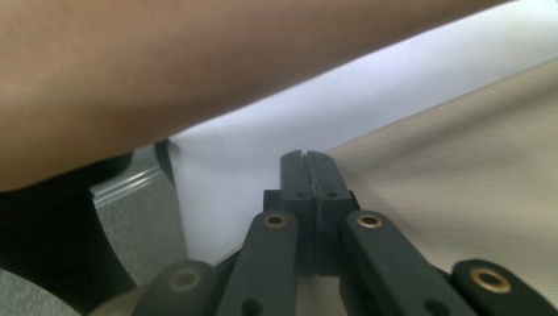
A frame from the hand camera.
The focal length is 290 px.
The distance between the lens and the spot at [144, 253] is 1.039 metres.
The spot at [255, 121] has a depth from the camera of 0.237 metres.
The direct distance between the spot at [502, 71] and the spot at [452, 117] works out to 0.110 metres.
The camera's distance to the spot at [452, 117] comes out to 0.161 metres.
